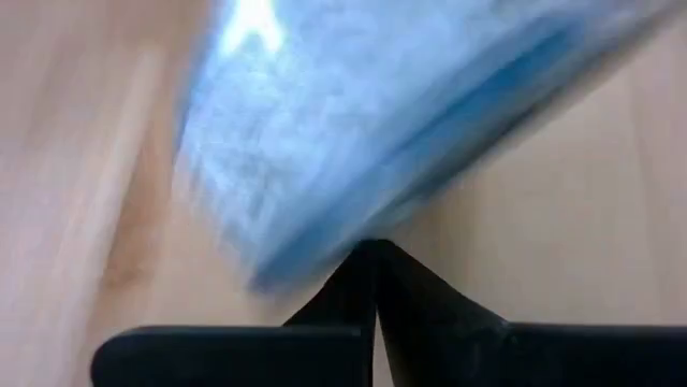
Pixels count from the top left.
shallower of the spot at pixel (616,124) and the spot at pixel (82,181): the spot at pixel (82,181)
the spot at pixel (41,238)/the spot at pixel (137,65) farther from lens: the spot at pixel (137,65)
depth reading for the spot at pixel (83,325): 10.6 cm
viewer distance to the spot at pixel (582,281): 12.3 cm
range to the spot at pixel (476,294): 11.9 cm
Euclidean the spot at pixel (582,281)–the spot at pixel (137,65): 18.4 cm
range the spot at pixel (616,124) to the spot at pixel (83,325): 20.9 cm
